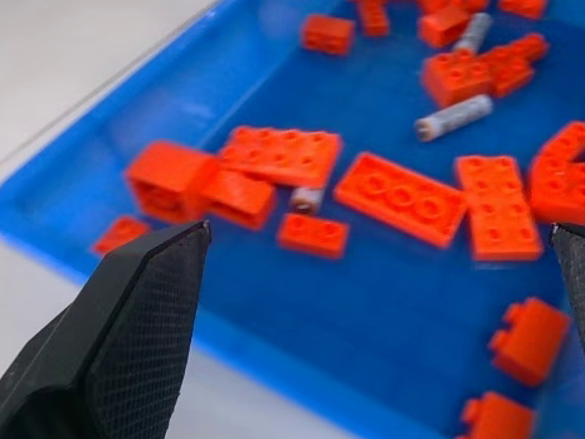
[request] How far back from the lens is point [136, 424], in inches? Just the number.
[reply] 2.7
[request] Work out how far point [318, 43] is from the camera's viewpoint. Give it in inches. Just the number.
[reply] 12.5
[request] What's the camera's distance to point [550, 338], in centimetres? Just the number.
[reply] 19.2
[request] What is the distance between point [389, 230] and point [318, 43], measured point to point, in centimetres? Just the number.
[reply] 14.4
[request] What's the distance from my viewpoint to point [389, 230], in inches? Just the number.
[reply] 9.5
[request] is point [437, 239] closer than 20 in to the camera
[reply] yes
